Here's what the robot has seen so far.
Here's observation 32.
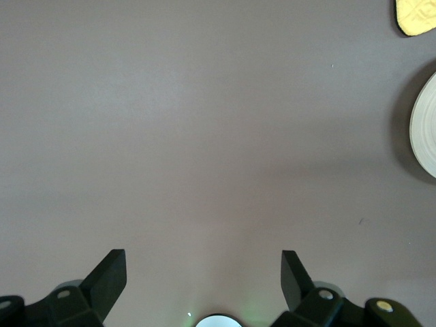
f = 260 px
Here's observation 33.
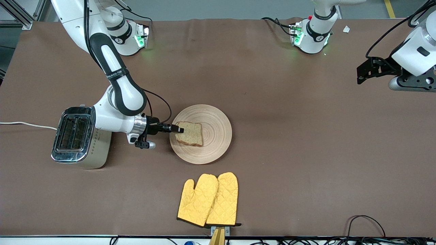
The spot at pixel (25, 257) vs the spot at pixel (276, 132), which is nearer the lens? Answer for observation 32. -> the spot at pixel (276, 132)
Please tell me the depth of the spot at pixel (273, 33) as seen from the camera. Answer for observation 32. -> 56.2 cm
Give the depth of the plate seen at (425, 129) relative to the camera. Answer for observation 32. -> 57.2 cm
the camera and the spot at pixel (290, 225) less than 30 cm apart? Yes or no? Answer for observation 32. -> no
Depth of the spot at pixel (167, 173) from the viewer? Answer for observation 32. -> 64.5 cm
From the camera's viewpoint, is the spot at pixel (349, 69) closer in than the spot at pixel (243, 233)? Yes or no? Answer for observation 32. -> yes
